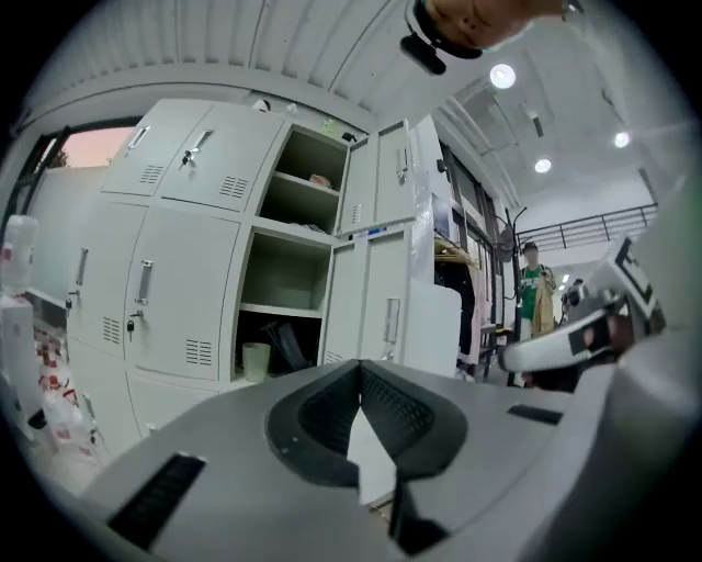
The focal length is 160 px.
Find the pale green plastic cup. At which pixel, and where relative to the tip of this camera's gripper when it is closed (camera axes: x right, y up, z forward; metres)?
(257, 359), offset (-0.267, -0.160, 0.277)

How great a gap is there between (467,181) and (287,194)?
4.624 metres

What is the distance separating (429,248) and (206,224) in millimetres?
822

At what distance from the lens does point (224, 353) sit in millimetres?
333

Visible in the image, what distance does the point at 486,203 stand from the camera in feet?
12.509

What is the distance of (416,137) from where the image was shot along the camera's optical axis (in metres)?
1.658

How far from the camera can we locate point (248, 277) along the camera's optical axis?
0.705m

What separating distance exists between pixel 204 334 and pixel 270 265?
500mm

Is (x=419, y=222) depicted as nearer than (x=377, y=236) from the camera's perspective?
No

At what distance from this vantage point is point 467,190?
3121 millimetres

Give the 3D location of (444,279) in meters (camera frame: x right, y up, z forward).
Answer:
(0.732, 0.011, 1.227)

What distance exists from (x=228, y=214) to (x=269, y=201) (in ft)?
0.992

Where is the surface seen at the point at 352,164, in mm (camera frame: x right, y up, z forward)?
(-2, 445, 555)

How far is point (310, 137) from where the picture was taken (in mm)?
522

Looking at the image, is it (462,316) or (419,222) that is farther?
(462,316)

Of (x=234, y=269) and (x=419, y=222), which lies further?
(x=419, y=222)

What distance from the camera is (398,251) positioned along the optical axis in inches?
13.68

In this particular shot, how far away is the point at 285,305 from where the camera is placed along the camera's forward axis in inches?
31.03
